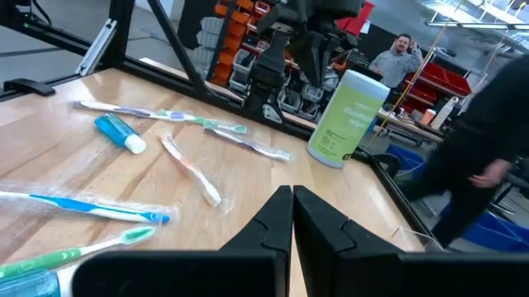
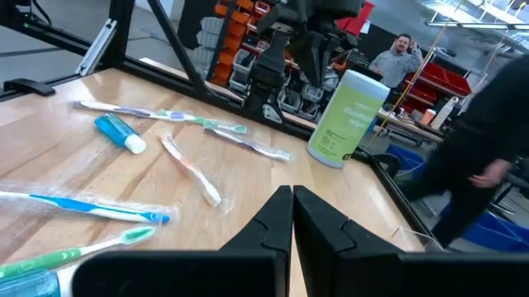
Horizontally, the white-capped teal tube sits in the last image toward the left.
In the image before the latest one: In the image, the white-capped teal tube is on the left.
